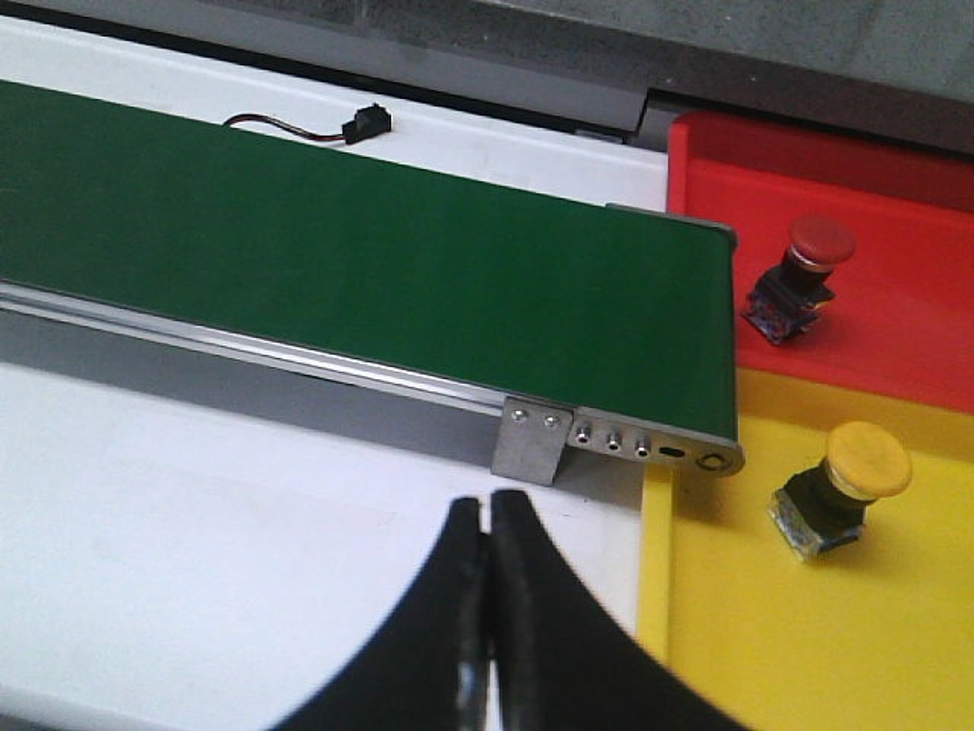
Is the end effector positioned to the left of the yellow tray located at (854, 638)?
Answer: yes
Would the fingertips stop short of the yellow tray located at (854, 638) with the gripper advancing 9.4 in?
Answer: no
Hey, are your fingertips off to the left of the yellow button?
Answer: yes
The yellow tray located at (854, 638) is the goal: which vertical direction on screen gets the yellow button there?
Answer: down
